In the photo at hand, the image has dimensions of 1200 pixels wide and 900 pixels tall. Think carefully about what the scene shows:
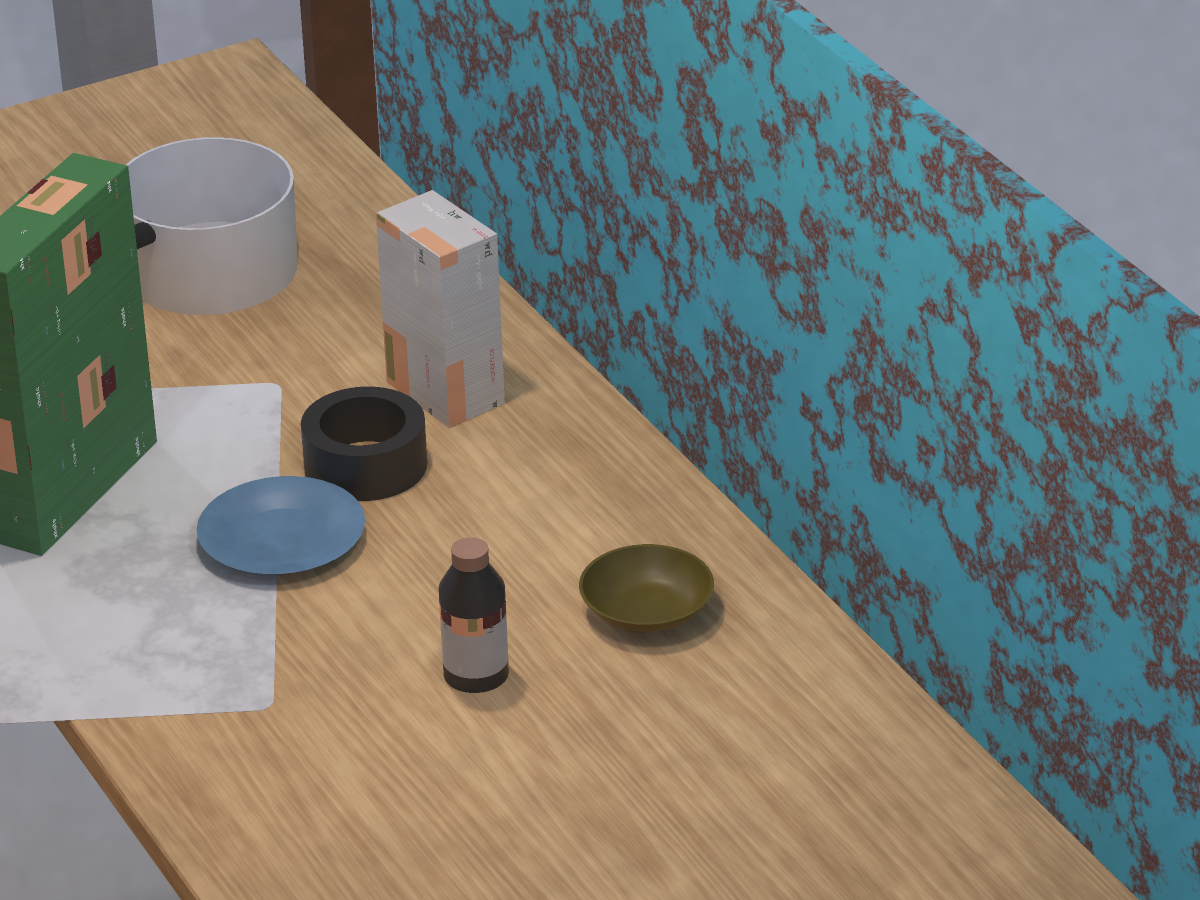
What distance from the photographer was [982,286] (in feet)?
10.740

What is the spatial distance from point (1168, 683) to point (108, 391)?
0.957 m

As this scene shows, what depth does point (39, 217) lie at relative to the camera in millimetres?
3360

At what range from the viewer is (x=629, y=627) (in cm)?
331.5

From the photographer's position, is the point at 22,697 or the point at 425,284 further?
the point at 425,284

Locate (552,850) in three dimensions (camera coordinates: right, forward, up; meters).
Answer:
(-0.037, 3.115, -0.311)

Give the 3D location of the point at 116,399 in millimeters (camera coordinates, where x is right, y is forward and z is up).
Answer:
(-422, 3505, 44)

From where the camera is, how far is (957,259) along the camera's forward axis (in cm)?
329.7

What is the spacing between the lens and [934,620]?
138.88 inches

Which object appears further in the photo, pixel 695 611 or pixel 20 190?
pixel 20 190

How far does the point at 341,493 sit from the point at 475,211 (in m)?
0.757

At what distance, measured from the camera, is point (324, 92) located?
5166mm

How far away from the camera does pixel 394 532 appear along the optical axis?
346.8 cm

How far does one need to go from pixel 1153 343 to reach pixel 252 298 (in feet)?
3.382

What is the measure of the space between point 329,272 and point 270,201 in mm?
98

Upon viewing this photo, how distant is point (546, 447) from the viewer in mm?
3570

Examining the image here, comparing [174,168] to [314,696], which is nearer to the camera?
[314,696]

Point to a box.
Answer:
[441, 307]
